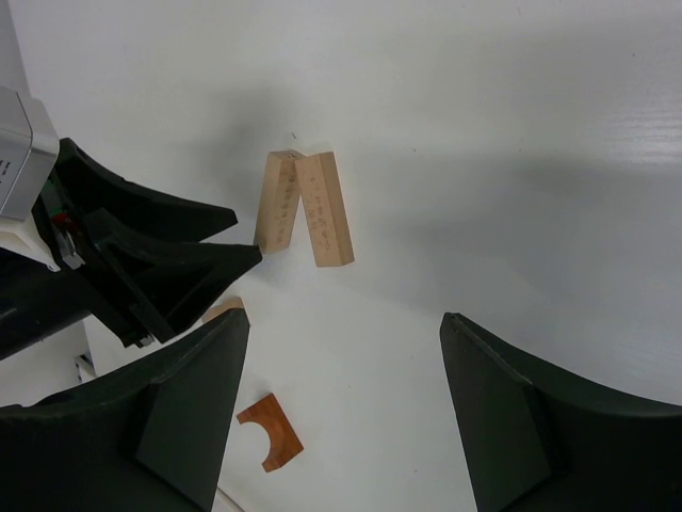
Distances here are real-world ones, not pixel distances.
pixel x=427, y=269 to pixel x=127, y=339 straight line: 18 cm
pixel x=476, y=412 to pixel x=358, y=160 straight line: 19 cm
pixel x=604, y=166 to pixel x=264, y=239 straight line: 21 cm
sensor-to-pixel x=427, y=269 distance: 25 cm
